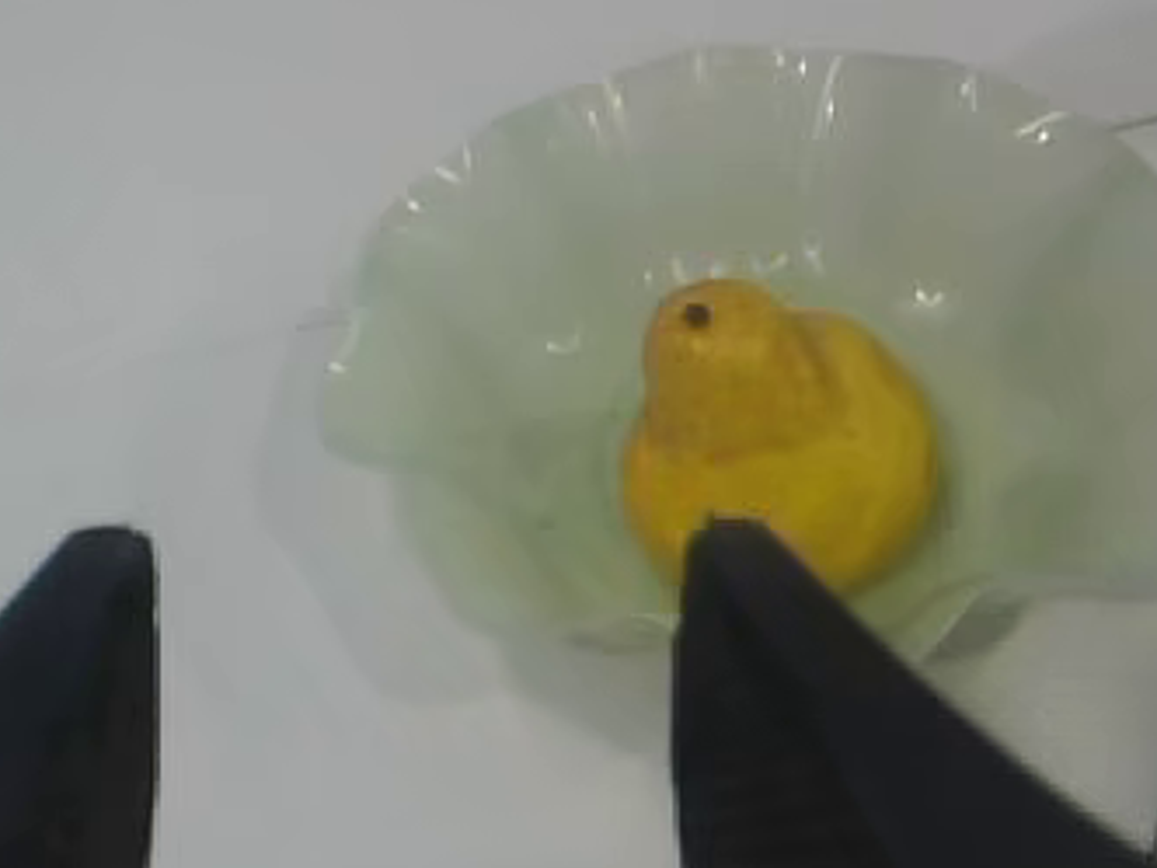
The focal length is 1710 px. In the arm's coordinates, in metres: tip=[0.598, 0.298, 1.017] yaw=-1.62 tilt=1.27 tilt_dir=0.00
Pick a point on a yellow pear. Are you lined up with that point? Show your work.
Yellow pear: pixel (782, 434)
Going straight down, the gripper lands: below the image
Error right in the image ≈ 0.058 m
Error up in the image ≈ 0.191 m
Image right, in the arm's axes = (cos(yaw), sin(yaw)) = (cos(-1.62), sin(-1.62)) = (-0.049, -0.999)
Image up, in the arm's axes = (-sin(yaw), cos(yaw)) = (0.999, -0.049)
Move = error right · image right + error up · image up = 0.058 · (-0.049, -0.999) + 0.191 · (0.999, -0.049) = (0.188, -0.067) m
Target = tip + move = (0.598, 0.298) + (0.188, -0.067) = (0.786, 0.231) m
Distance to move = √(0.188² + (-0.067)²) = 0.200 m
Lined up (within 0.02 m)? 0.200 ≥ 0.02, so no
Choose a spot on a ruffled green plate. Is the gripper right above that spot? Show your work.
Ruffled green plate: pixel (1008, 162)
Going straight down, the gripper lands: below the image
Error right in the image ≈ 0.136 m
Error up in the image ≈ 0.295 m
Image right, in the arm's axes = (cos(yaw), sin(yaw)) = (cos(-1.62), sin(-1.62)) = (-0.049, -0.999)
Image up, in the arm's axes = (-sin(yaw), cos(yaw)) = (0.999, -0.049)
Move = error right · image right + error up · image up = 0.136 · (-0.049, -0.999) + 0.295 · (0.999, -0.049) = (0.288, -0.150) m
Target = tip + move = (0.598, 0.298) + (0.288, -0.150) = (0.886, 0.148) m
Distance to move = √(0.288² + (-0.150)²) = 0.325 m
Lined up (within 0.02 m)? 0.325 ≥ 0.02, so no
